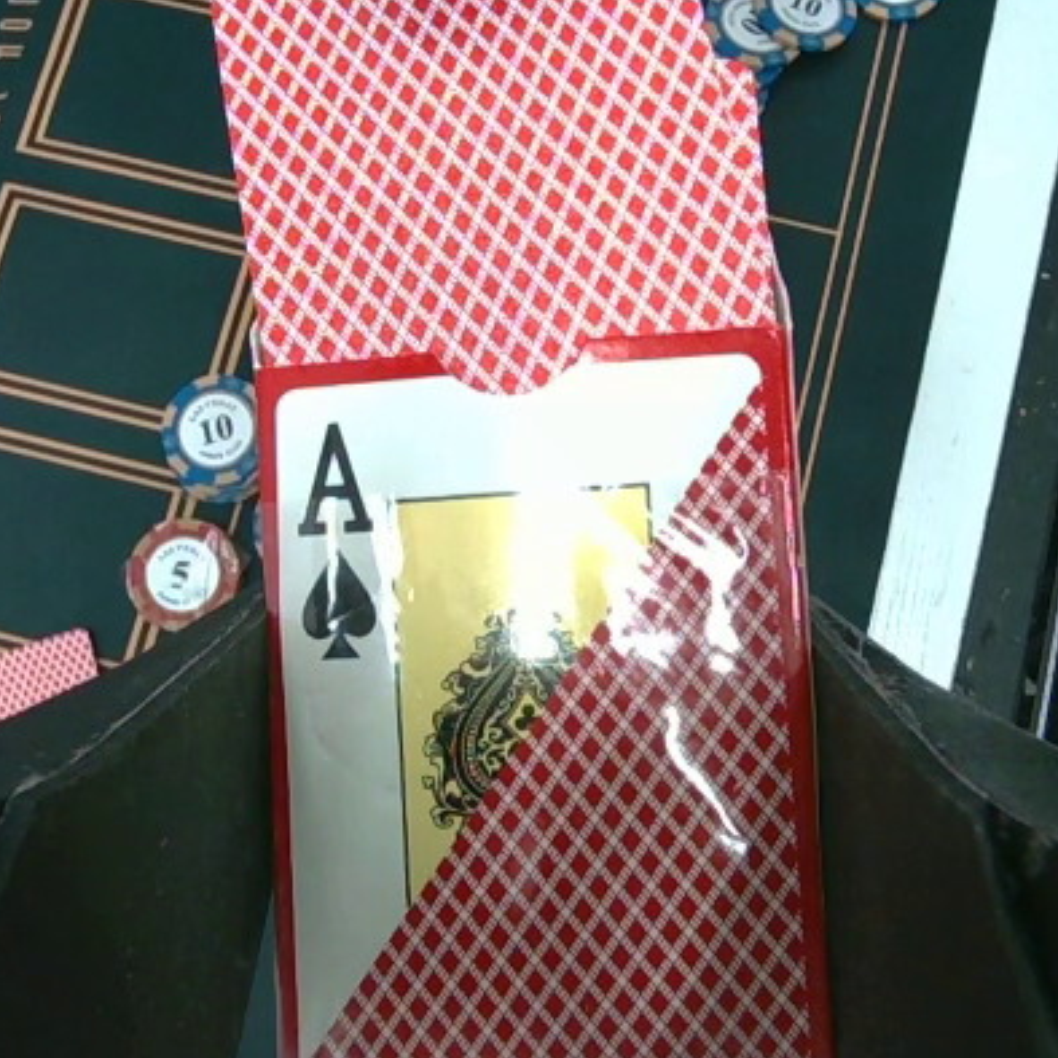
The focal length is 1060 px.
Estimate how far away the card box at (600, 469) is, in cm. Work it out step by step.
Physical span ≈ 6.3 cm
Edge pixels: (262, 493), (792, 456)
Apparent span = √((792 - 262)² + (493 - 456)²) = 531 px
Depth = focal length · physical span / apparent span = 1060 · 6.3 / 531 = 12.6 cm
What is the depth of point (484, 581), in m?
0.123
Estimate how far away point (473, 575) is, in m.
0.123
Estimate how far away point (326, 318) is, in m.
0.129
